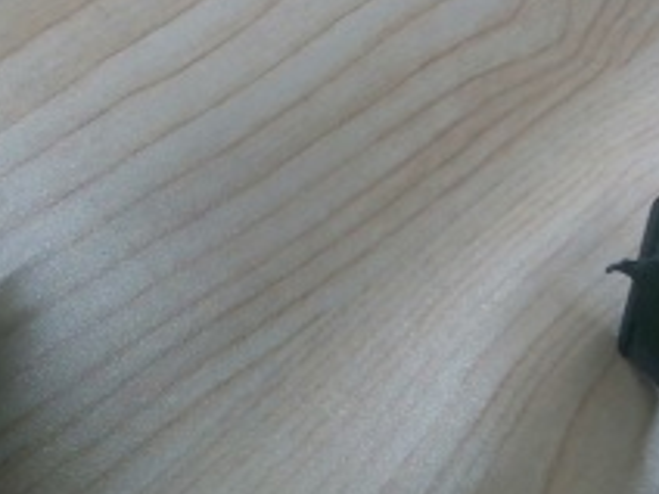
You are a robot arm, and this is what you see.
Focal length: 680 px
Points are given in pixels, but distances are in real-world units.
Q: Can you measure pixel [107, 113] to pixel [172, 97]? Tell me briefly.
A: roughly 1.1 cm
Q: Pixel [51, 23] is how far from pixel [57, 113]? Tell me briefly.
A: roughly 1.8 cm
Q: Distance of pixel [486, 380] relative to pixel [125, 380]? Tell me briefly.
A: Looks like 5.2 cm.
Q: Estimate the distance from the camera to pixel [107, 113]. Tell me briefly.
A: I'd estimate 10.7 cm.
Q: quick q: pixel [88, 178] under 20 cm from the cam?
A: Yes.
Q: Depth of pixel [125, 380] from the viewer? Tell me briefly.
A: Depth: 9.4 cm.
Q: What's the z-distance of pixel [486, 380] from the camera? Tell me briefly.
A: That's 10.1 cm.
